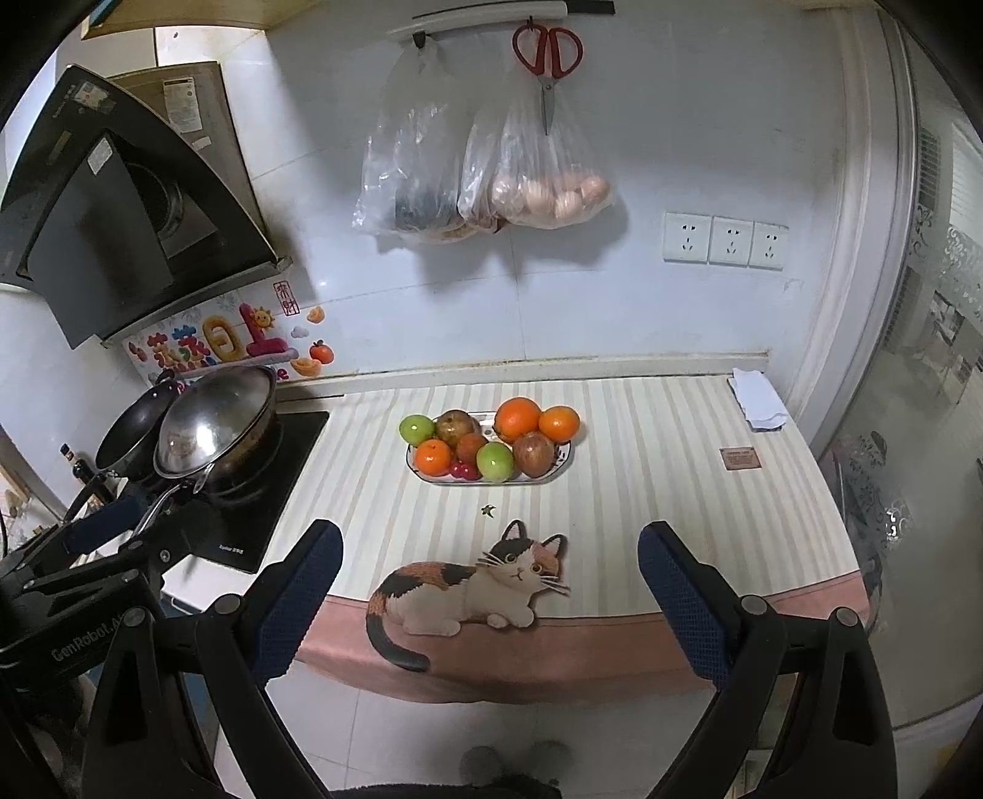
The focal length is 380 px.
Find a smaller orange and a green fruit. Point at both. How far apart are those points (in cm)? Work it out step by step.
Smaller orange: pixel (558, 423), depth: about 58.4 cm
Green fruit: pixel (496, 464), depth: about 55.4 cm
Difference in the image plane: about 11.3 cm
Depth difference = 58.4 - 55.4 = 3.0 cm
Total distance = sqrt(difference in the image plane^2 + depth difference^2) = sqrt(11.3^2 + 3.0^2) = 11.7 cm
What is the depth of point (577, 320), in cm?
69.1
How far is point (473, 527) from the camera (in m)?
0.554
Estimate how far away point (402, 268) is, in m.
0.641
